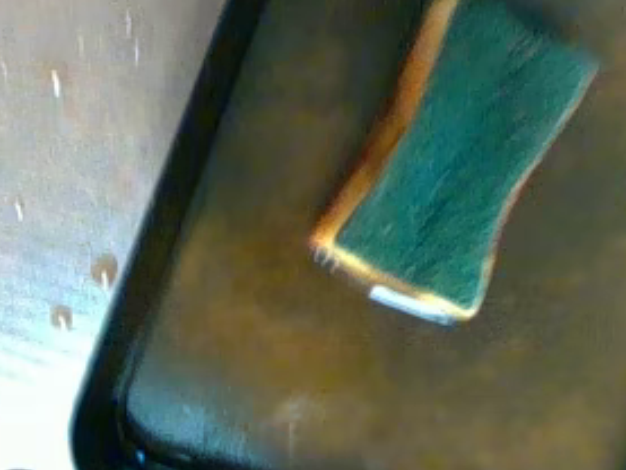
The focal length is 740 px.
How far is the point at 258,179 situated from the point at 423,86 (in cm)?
6.2

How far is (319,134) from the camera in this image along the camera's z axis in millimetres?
246

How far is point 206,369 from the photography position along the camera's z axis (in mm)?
243

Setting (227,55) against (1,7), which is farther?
(1,7)

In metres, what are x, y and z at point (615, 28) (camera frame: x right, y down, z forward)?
(0.105, -0.072, 0.253)

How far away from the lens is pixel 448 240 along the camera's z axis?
0.731 ft

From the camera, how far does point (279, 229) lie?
245mm

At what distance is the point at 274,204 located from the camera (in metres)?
0.245

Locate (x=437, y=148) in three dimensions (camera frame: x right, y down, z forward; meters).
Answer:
(0.038, -0.026, 0.223)

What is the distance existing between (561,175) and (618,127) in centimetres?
2.6

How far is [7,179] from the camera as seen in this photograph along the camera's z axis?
0.798 ft

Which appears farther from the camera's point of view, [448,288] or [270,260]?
[270,260]

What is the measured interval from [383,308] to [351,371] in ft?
0.078

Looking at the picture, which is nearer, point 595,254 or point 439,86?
point 439,86

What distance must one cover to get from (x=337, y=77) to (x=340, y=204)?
47 millimetres

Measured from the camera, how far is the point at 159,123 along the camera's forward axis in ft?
0.809

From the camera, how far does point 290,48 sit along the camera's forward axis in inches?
9.66

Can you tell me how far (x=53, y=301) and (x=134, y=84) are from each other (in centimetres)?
7.7

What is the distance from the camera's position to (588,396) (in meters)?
0.252

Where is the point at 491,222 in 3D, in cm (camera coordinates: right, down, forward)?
(5.4, -0.4, 22.3)

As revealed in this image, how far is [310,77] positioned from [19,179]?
0.102m
